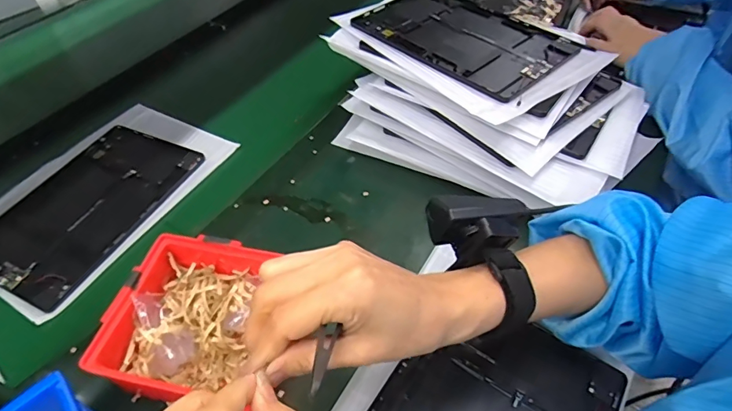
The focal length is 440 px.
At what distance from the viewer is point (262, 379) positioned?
224 mm

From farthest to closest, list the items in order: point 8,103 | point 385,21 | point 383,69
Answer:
point 8,103 > point 385,21 > point 383,69

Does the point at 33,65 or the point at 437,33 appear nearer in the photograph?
the point at 437,33

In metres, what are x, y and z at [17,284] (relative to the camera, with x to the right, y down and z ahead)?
(-0.348, 0.078, 0.435)

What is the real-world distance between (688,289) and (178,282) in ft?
1.221

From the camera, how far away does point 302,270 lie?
0.246 m

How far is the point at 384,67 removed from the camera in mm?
506

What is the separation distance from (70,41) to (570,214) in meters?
1.007

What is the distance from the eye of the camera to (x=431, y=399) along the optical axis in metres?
0.354

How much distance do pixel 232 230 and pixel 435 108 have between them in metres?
0.254

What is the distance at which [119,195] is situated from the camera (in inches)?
19.99

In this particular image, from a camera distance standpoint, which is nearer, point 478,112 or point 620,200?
point 620,200

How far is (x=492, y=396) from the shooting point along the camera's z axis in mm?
353

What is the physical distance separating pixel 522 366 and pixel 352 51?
0.379 meters

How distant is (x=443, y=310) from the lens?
0.260 m

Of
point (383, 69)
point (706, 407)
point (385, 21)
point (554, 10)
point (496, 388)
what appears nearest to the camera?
point (706, 407)

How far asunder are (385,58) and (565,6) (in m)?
0.412

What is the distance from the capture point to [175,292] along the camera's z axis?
0.373 metres

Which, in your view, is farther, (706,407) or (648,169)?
(648,169)

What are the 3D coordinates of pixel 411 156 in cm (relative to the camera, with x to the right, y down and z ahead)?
(5.0, -5.5, 49.4)

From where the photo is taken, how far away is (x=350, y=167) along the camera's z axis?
52.7 cm

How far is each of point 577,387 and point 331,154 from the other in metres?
0.346

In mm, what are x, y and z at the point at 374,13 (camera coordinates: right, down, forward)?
(10, -251, 577)
